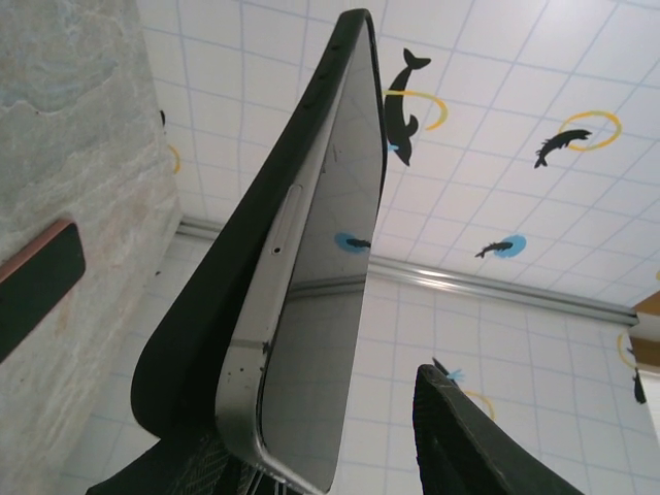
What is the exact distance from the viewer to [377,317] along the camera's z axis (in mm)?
778

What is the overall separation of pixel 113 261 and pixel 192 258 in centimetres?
26.0

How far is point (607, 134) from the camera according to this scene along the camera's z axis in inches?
20.92

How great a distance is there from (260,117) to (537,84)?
14.51 inches

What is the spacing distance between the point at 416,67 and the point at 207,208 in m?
0.462

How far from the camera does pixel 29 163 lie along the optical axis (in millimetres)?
342

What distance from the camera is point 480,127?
55.0 cm

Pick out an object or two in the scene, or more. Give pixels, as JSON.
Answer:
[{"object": "silver-edged glass-fronted phone", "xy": [320, 258]}]

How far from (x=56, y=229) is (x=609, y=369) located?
0.945m

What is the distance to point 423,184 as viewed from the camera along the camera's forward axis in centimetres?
64.9

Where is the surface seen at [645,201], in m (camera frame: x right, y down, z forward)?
(0.486, -0.074, 0.614)

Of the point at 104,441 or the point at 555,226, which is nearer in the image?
the point at 104,441

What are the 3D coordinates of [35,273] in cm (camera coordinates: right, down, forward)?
(-26.5, 2.2, 36.1)

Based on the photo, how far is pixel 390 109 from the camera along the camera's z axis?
54.8cm

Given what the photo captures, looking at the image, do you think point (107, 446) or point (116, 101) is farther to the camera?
point (107, 446)

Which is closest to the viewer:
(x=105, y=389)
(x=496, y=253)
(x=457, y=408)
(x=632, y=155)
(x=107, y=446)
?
(x=457, y=408)

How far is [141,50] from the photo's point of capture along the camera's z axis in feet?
1.591

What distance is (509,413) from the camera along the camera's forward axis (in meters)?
0.713
